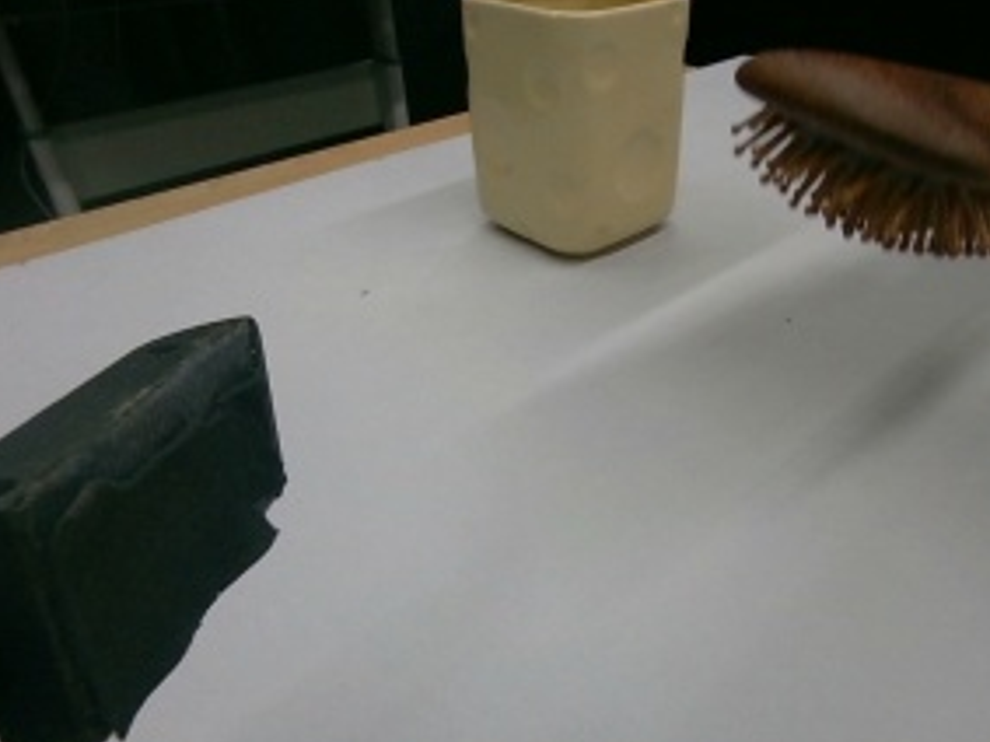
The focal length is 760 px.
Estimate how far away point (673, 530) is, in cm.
22.5
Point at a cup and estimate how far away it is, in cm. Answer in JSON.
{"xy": [575, 40], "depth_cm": 30.1}
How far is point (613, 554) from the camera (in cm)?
21.7
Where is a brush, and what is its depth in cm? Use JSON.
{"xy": [939, 162], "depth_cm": 20.1}
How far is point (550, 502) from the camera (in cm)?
23.4
